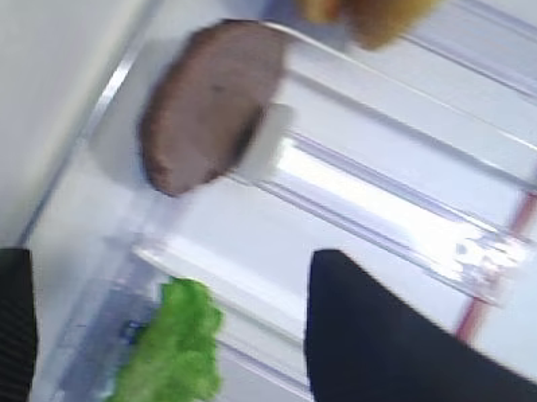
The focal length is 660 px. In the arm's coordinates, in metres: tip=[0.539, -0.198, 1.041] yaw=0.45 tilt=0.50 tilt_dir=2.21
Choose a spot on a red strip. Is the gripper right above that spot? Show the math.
Red strip: pixel (529, 209)
Where the gripper would land: (214, 242)
Gap right in the picture ≈ 0.163 m
Gap up in the picture ≈ 0.019 m
Picture right, in the arm's axes = (cos(yaw), sin(yaw)) = (cos(0.45), sin(0.45)) = (0.900, 0.435)
Picture up, in the arm's axes = (-sin(yaw), cos(yaw)) = (-0.435, 0.900)
Move = gap right × picture right + gap up × picture up = 0.163 × (0.900, 0.435) + 0.019 × (-0.435, 0.900) = (0.138, 0.088) m
Goal = tip + move = (0.539, -0.198) + (0.138, 0.088) = (0.677, -0.110) m
Distance to move = √(0.138² + 0.088²) = 0.164 m
Lined up (within 0.02 m)? 0.164 ≥ 0.02, so no
